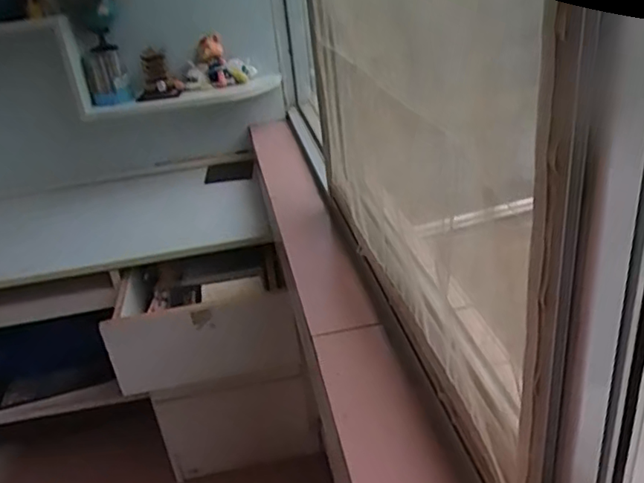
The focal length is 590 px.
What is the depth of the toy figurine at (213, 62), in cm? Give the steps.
Edge pixels: (207, 34), (219, 87)
Actual span ≈ 14.4 cm
Span in pixels = √((219 − 207)² + (87 − 34)²) = 54 px
Depth = focal length × actual span / span in pixels = 590 × 14.4 / 54 = 157.3 cm
